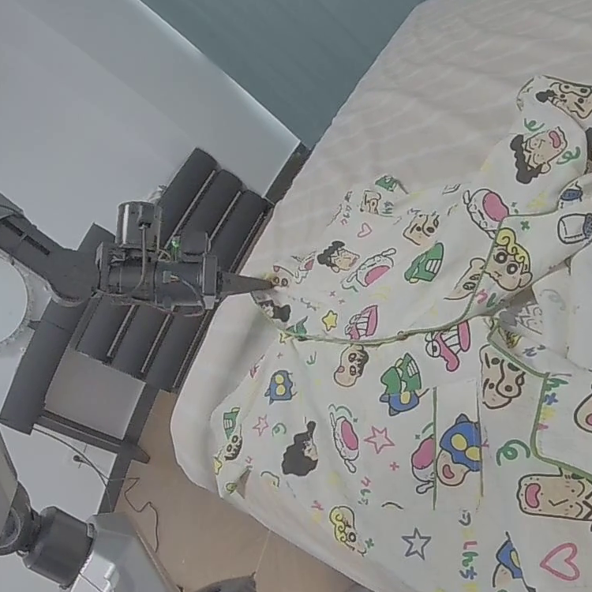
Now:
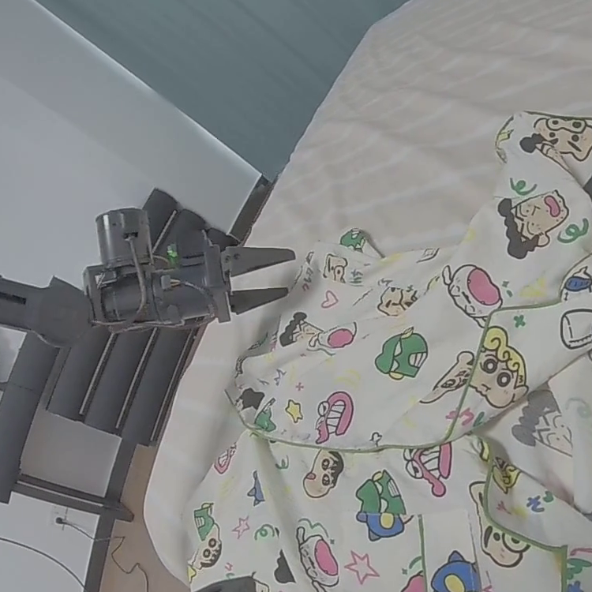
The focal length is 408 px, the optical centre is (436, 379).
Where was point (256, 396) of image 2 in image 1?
[292, 311]
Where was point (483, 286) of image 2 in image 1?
[495, 206]
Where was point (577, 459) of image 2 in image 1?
[546, 332]
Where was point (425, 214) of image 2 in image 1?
[450, 164]
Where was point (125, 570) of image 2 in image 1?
[136, 508]
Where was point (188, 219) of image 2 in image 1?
[223, 183]
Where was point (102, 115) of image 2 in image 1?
[149, 75]
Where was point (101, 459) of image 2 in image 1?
[123, 402]
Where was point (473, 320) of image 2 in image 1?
[485, 233]
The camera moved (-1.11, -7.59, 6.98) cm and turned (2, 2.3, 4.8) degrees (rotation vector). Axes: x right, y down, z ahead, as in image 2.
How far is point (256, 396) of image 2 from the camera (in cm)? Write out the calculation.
Same point in image 1: (292, 311)
Lens distortion: too large to triangulate
Depth ≈ 45.2 cm
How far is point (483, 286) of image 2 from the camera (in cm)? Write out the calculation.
Same point in image 1: (495, 206)
Lens distortion: too large to triangulate
Depth ≈ 29.9 cm
